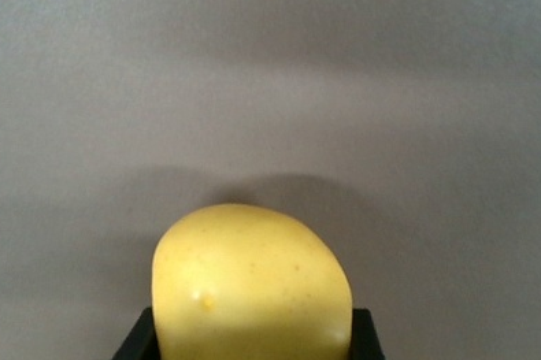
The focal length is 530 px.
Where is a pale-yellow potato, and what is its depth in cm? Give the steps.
Position in the image: (251, 294)
Edge pixels: (159, 342), (348, 342)
Span in the image = 348 − 159 = 189 px
Physical span ≈ 4.9 cm
Distance from the camera = focal length × physical span ÷ span in the image = 530 × 4.9 ÷ 189 = 13.7 cm
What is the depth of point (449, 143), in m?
0.163
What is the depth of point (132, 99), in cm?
15.8
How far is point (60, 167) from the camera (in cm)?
16.4
